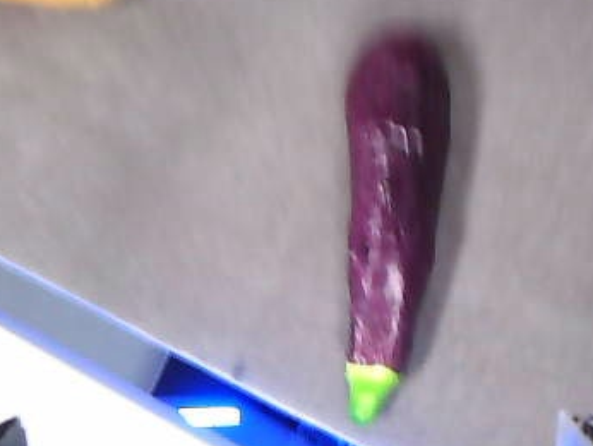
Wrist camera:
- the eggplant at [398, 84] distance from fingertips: 21 centimetres
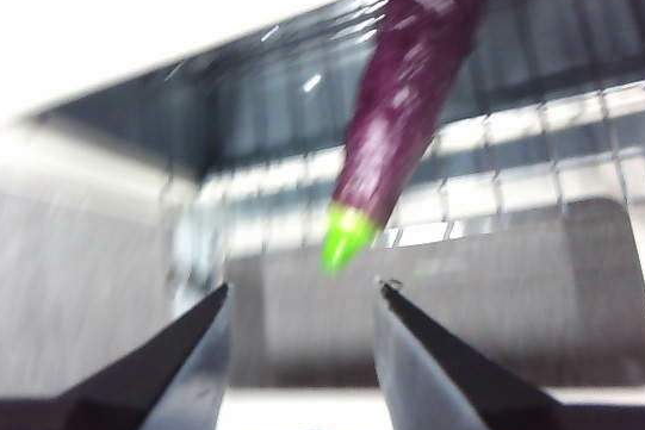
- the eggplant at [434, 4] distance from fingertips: 13 centimetres
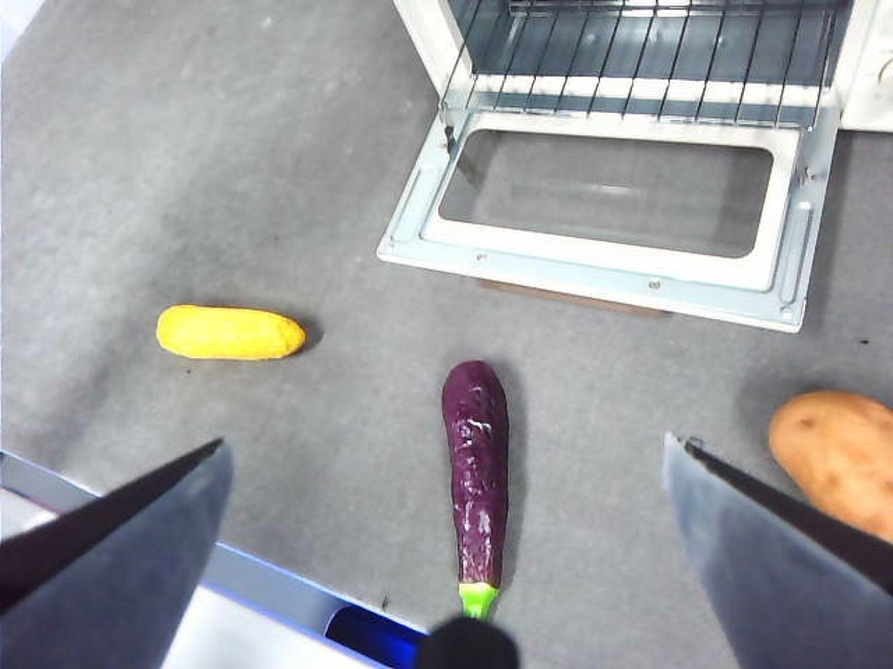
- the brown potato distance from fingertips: 28 centimetres
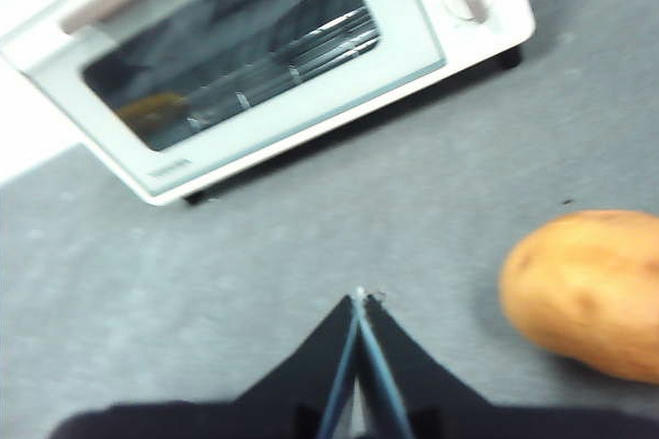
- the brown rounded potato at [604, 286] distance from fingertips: 10 centimetres
